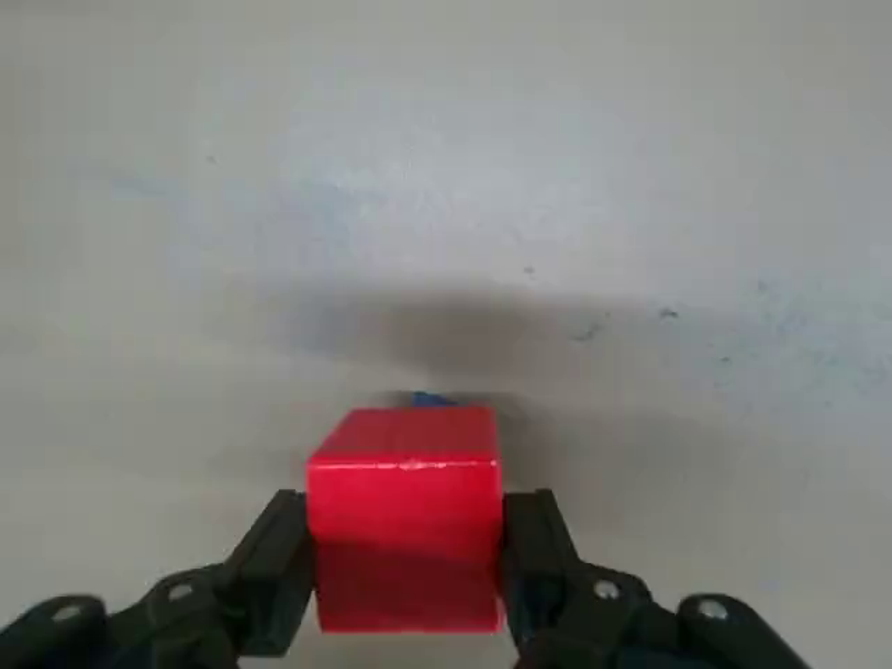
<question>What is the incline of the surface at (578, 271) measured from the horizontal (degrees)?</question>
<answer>about 0°</answer>
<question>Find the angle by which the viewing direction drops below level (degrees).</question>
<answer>about 82°</answer>
